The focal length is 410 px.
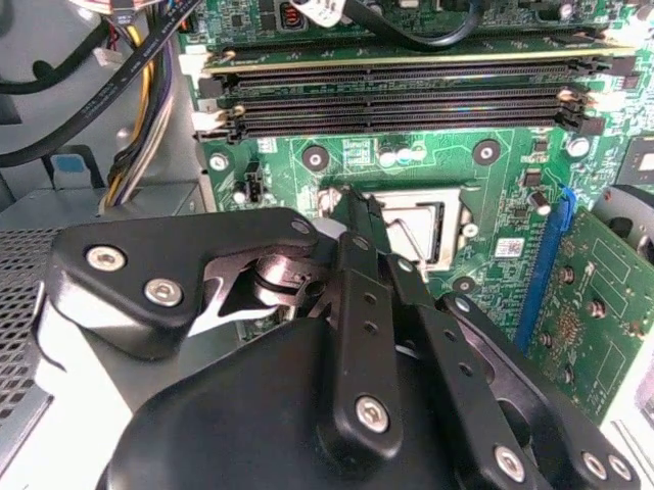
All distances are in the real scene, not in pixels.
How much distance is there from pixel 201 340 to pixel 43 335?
13.0cm

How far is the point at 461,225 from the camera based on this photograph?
19.6 cm

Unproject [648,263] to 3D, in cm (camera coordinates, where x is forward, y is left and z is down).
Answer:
(13.5, -10.9, 0.7)

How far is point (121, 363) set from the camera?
0.067 meters

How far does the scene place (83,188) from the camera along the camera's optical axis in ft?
0.663

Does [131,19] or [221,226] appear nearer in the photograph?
[221,226]

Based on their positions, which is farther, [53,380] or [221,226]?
[221,226]

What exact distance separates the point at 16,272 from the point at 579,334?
0.227 meters

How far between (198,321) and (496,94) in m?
0.139

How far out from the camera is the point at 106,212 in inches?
7.01

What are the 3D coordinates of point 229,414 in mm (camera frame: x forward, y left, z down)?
(61, 15, 26)

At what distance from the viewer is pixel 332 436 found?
0.197 ft

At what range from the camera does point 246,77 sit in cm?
15.9

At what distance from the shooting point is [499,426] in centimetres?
7.3

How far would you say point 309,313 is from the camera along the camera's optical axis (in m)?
0.107

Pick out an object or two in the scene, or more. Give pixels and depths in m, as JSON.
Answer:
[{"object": "cpu", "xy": [428, 228], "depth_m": 0.192}]

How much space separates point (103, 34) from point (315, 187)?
106 millimetres
